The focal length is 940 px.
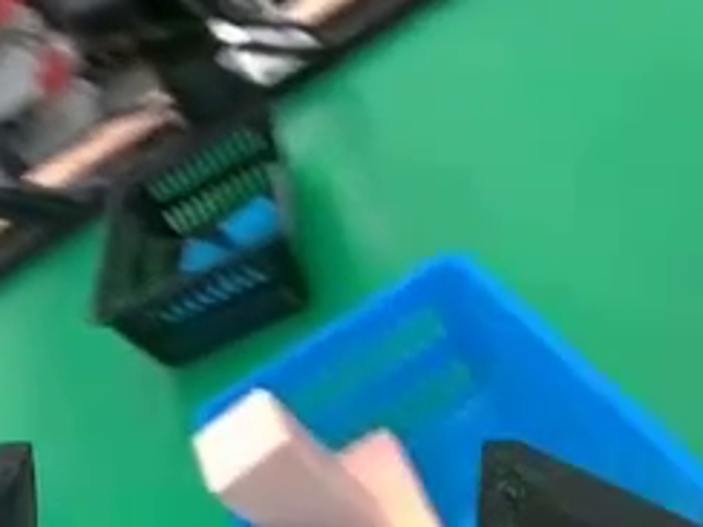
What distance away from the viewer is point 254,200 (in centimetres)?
55.5

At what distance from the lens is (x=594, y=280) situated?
0.380 metres

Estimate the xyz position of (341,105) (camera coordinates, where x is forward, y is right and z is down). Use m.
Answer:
(0.600, -0.010, -0.099)

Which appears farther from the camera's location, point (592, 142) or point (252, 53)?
point (252, 53)

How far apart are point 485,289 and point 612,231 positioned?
0.356 feet

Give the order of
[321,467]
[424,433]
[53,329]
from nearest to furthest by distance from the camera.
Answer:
1. [321,467]
2. [424,433]
3. [53,329]

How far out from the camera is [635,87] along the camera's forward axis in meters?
0.468

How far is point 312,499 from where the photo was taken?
0.277m

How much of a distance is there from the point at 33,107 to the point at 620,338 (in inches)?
96.76

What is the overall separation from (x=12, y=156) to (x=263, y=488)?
243.4 centimetres

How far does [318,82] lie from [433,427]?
0.351 m

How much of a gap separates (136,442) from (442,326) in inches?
6.67

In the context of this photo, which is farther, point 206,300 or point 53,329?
point 53,329

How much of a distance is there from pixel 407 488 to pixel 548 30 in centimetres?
32.3

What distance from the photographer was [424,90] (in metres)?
0.563

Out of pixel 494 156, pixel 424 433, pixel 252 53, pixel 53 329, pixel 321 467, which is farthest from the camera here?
pixel 252 53

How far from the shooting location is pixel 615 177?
0.424 meters

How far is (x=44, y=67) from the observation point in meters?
2.559

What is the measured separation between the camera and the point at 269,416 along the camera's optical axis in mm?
276

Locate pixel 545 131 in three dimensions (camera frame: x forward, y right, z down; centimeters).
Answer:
(47.6, 8.9, -6.2)

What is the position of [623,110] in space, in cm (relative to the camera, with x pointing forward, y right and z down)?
(45.9, 11.9, -6.8)

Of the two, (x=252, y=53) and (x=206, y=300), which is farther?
(x=252, y=53)

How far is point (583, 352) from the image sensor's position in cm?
35.4
